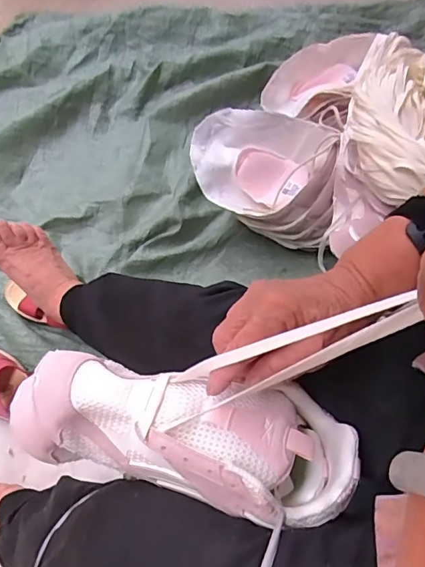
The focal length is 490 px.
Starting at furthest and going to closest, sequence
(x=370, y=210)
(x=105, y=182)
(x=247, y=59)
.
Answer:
(x=247, y=59), (x=105, y=182), (x=370, y=210)

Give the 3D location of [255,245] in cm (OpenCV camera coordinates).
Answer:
(7.5, -6.4, 85.8)

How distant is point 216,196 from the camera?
0.793 metres

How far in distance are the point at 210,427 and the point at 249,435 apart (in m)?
0.028

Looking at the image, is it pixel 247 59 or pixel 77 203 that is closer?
pixel 77 203

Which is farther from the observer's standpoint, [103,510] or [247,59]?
[247,59]

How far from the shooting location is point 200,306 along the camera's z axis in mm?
418

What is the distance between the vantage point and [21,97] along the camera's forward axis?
3.300ft

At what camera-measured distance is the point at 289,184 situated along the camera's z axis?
0.798m

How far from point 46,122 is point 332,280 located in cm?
80.5

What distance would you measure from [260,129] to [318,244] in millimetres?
204

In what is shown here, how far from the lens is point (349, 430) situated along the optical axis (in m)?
0.353

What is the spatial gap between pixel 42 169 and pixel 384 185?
2.064 ft

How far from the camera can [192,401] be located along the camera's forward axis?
13.49 inches

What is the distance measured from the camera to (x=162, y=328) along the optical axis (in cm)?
44.1

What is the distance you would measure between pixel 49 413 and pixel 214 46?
0.980 metres

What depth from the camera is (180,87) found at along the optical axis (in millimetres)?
1069

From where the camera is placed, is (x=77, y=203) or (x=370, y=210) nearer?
(x=370, y=210)

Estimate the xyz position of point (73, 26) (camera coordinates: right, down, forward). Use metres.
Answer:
(-0.292, -0.537, 1.092)

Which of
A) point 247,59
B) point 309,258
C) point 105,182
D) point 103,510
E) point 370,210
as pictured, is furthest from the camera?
point 247,59

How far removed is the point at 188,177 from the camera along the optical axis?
0.873 meters

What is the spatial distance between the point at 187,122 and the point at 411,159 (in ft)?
1.656

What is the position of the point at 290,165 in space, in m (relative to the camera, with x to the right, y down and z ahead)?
(0.124, -0.185, 0.798)
